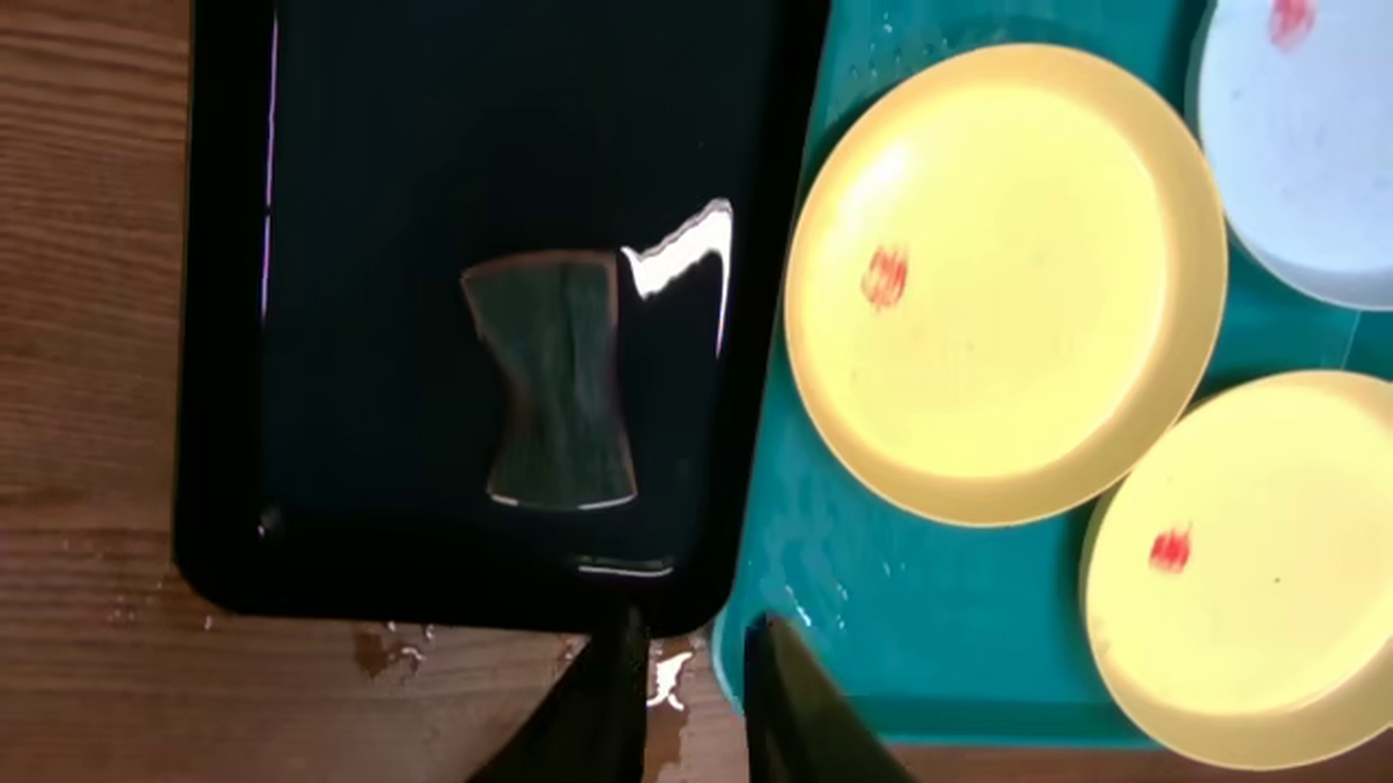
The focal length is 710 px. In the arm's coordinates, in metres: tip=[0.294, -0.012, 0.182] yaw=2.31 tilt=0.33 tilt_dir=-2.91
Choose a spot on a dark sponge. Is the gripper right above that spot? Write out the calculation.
Dark sponge: pixel (553, 381)
Going straight down, the gripper lands at: (620, 409)
Error right in the picture ≈ -0.025 m
Error up in the picture ≈ 0.012 m
Picture right, in the arm's axes = (cos(yaw), sin(yaw)) = (cos(2.31), sin(2.31)) = (-0.674, 0.739)
Picture up, in the arm's axes = (-sin(yaw), cos(yaw)) = (-0.739, -0.674)
Move = error right × picture right + error up × picture up = -0.025 × (-0.674, 0.739) + 0.012 × (-0.739, -0.674) = (0.008, -0.027) m
Goal = tip + move = (0.294, -0.012) + (0.008, -0.027) = (0.302, -0.039) m
Length of the move = √(0.008² + (-0.027)²) = 0.028 m
Lined up (within 0.02 m)? 0.028 ≥ 0.02, so no
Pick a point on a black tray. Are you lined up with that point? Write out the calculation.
Black tray: pixel (349, 177)
Going straight down, the gripper lands at: (620, 409)
Error right in the picture ≈ -0.094 m
Error up in the picture ≈ 0.083 m
Picture right, in the arm's axes = (cos(yaw), sin(yaw)) = (cos(2.31), sin(2.31)) = (-0.674, 0.739)
Picture up, in the arm's axes = (-sin(yaw), cos(yaw)) = (-0.739, -0.674)
Move = error right × picture right + error up × picture up = -0.094 × (-0.674, 0.739) + 0.083 × (-0.739, -0.674) = (0.002, -0.125) m
Goal = tip + move = (0.294, -0.012) + (0.002, -0.125) = (0.296, -0.137) m
Length of the move = √(0.002² + (-0.125)²) = 0.125 m
Lined up (within 0.02 m)? 0.125 ≥ 0.02, so no
